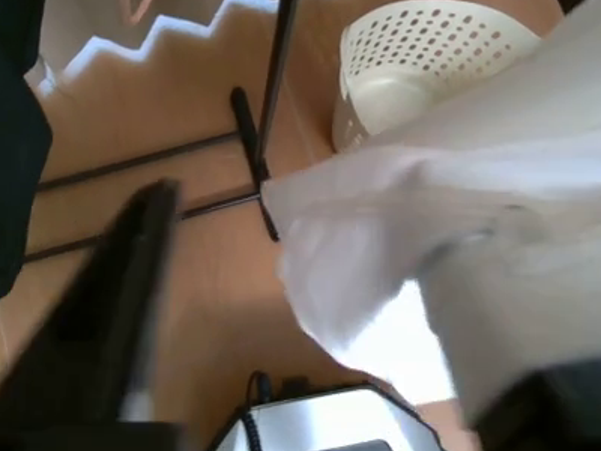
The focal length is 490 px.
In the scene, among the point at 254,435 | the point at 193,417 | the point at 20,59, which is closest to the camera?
the point at 20,59

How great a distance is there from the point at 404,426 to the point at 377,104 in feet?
2.451

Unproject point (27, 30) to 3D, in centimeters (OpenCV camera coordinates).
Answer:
(-30.0, -21.5, 51.1)

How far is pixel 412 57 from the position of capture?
120.1 centimetres

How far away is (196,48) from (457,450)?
1182 millimetres

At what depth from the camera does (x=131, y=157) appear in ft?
3.939

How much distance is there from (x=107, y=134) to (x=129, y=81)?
0.154 meters

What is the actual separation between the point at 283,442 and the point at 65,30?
0.990 metres

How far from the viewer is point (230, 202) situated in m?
1.203

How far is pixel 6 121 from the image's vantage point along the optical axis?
1.717 feet

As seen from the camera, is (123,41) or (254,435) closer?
(254,435)

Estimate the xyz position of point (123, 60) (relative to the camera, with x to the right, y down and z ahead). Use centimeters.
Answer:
(-46.3, -43.3, 124.5)

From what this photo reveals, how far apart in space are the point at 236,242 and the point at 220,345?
9.61 inches

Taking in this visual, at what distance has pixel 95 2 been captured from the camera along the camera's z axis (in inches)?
40.77

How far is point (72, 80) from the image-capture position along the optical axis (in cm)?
121.5

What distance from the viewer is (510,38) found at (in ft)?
3.476

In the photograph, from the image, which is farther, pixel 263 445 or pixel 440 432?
pixel 440 432

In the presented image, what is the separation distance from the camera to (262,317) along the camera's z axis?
1.170m

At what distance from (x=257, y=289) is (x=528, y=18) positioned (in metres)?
1.073

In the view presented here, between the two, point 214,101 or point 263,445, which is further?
point 214,101

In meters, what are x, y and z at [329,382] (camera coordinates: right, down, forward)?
(0.065, 0.363, 1.160)

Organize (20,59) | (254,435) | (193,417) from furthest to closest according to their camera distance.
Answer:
(193,417)
(254,435)
(20,59)

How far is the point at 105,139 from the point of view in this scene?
1199 mm
